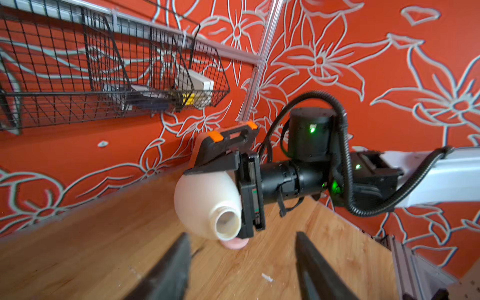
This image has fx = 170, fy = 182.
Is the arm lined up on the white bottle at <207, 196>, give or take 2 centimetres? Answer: No.
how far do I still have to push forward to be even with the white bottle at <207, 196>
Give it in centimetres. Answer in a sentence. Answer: The forward distance from the fingertips along the approach axis to the white bottle at <207, 196> is 6.2 centimetres.
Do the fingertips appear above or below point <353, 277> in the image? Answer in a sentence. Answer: In the image, the fingertips are above point <353, 277>.
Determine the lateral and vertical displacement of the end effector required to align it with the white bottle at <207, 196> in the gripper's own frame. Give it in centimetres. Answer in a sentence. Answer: The sideways and vertical offset from the gripper's axis to the white bottle at <207, 196> is 3.4 centimetres to the left and 2.7 centimetres down.
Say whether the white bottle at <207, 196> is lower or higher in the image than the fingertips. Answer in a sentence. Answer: In the image, the white bottle at <207, 196> appears higher than the fingertips.
